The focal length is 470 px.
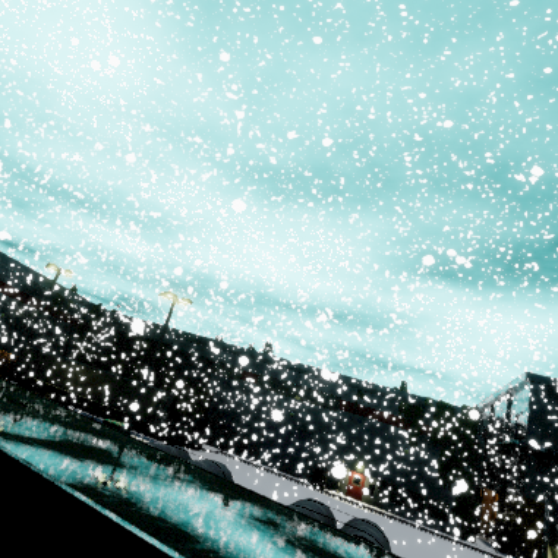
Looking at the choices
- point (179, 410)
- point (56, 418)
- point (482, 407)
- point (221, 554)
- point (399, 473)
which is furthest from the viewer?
point (482, 407)

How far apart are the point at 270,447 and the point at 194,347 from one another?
45.6 feet

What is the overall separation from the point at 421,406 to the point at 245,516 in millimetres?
51054

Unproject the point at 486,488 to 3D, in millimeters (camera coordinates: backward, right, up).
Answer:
(-65348, 24803, -25119)

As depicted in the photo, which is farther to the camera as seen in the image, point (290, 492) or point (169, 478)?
point (290, 492)

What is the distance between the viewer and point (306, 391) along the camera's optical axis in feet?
174

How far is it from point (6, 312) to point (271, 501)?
5009 cm

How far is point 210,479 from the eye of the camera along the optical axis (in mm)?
3359

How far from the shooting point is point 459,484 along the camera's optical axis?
24.6 ft

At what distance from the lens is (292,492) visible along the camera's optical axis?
39.1 meters

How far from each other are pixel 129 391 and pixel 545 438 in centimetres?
3784

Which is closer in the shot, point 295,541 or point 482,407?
point 295,541

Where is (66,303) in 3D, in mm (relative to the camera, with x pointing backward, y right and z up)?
(-53556, -25366, -2899)

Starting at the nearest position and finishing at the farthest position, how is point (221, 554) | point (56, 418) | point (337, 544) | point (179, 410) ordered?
point (221, 554), point (337, 544), point (56, 418), point (179, 410)

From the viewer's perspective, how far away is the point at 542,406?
162 feet

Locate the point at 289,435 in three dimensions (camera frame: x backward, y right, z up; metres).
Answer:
(-52.23, 0.60, -16.08)

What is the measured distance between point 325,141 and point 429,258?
7.99 ft

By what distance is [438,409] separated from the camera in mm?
50019

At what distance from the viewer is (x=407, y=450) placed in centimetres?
4949

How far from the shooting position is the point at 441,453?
161 feet

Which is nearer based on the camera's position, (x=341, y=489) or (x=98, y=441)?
(x=98, y=441)

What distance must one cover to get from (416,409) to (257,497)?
50.3 m

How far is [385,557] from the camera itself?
9.45 feet
